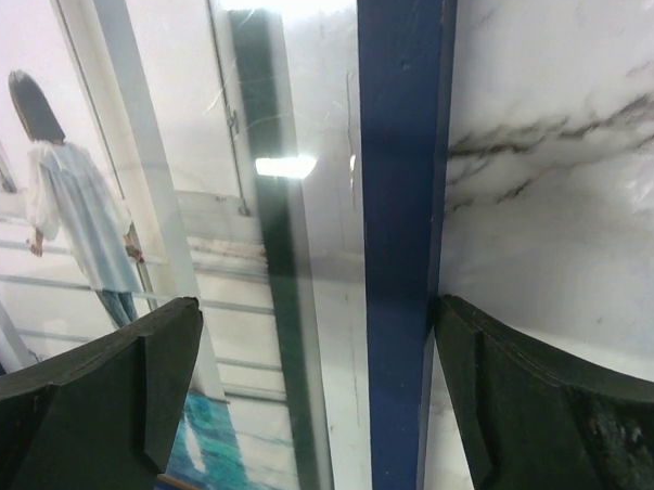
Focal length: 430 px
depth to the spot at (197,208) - 0.179 m
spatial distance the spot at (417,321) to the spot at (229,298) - 0.094 m
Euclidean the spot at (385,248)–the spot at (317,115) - 0.048 m
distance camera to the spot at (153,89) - 0.159 m
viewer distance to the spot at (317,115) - 0.138 m
